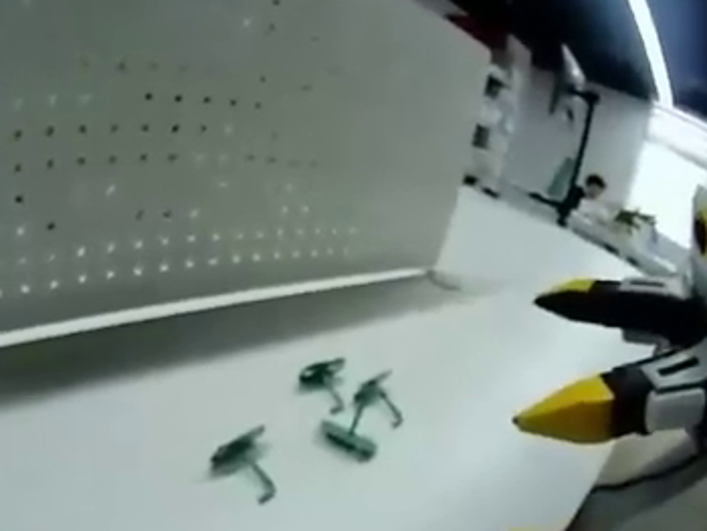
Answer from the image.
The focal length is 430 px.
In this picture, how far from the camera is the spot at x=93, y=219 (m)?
0.30 m.
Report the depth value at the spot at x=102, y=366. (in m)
About 0.29 m from the camera.
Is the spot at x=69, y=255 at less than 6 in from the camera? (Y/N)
N
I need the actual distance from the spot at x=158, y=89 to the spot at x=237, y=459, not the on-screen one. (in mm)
Best guess: 286 mm.
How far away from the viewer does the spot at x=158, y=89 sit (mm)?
It's about 300 mm away.
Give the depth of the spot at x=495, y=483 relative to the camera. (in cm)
Somewhere near 28 cm.
